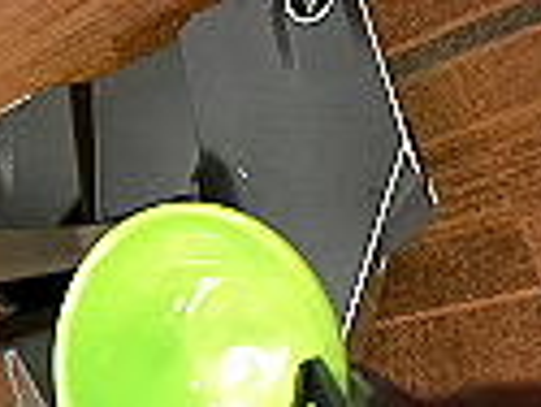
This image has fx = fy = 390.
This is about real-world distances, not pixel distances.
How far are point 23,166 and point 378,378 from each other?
620 millimeters
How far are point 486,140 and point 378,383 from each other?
627 millimeters
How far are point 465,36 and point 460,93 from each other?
93 millimeters
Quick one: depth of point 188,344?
175 millimeters
